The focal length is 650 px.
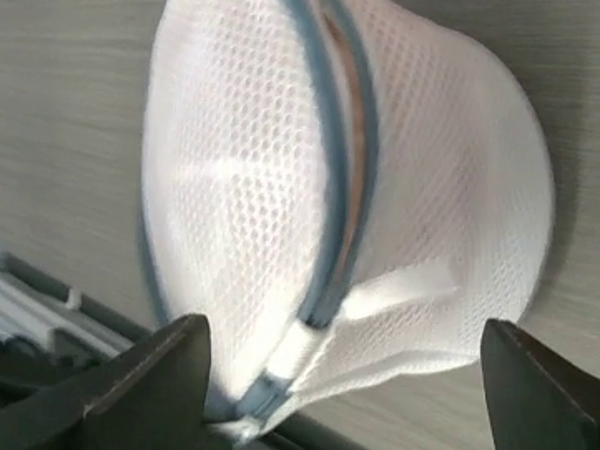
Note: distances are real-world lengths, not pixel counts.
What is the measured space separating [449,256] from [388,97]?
58 millimetres

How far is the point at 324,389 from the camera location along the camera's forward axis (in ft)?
0.728

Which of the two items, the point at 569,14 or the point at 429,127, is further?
the point at 569,14

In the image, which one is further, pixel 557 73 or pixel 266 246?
pixel 557 73

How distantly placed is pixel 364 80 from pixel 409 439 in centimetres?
24.2

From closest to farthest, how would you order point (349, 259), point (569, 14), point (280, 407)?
point (349, 259) < point (280, 407) < point (569, 14)

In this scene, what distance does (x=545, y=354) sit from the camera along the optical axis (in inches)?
4.43

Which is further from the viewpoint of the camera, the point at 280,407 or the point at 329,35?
the point at 280,407

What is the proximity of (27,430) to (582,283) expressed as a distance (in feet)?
0.829

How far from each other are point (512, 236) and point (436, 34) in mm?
82

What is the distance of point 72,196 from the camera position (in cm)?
61.0

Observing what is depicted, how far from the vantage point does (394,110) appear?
0.194 metres

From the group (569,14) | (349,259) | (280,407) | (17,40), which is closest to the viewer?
(349,259)

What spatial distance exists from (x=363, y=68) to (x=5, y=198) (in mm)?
621

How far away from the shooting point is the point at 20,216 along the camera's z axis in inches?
27.48

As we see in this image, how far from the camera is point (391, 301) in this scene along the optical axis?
0.200 meters

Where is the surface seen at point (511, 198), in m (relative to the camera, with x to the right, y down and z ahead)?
(0.080, -0.010, 0.240)

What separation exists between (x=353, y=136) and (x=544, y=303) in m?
0.157

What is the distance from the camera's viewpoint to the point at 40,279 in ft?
2.298

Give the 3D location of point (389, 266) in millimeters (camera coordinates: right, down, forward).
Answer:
(28, 13, 198)

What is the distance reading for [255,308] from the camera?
0.202 meters

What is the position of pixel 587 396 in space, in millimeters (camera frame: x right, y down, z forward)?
(42, 25, 91)

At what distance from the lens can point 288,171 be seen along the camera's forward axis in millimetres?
189
